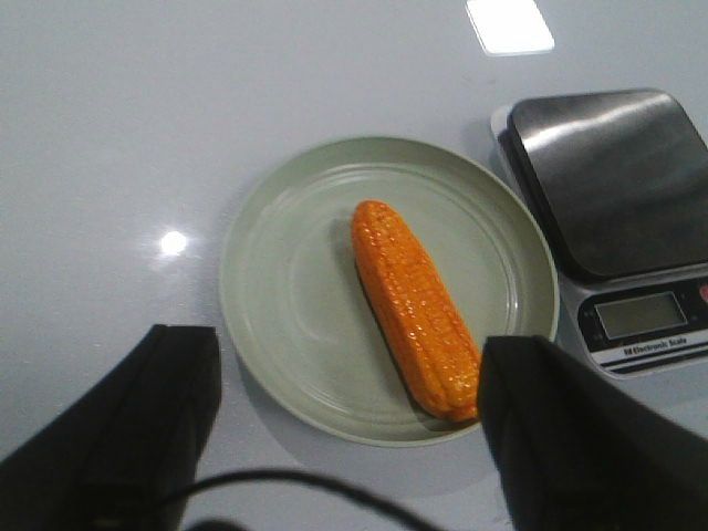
Locate a plate and estimate the distance from the camera (millimeters).
(289, 288), 322mm
Please compute the straight-line distance between the spot at (454, 341) and the scale near (620, 211). [millimeters] Number only.
149
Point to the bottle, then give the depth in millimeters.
Not in view
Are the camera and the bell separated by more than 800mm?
No bell in view
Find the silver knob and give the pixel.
Not found
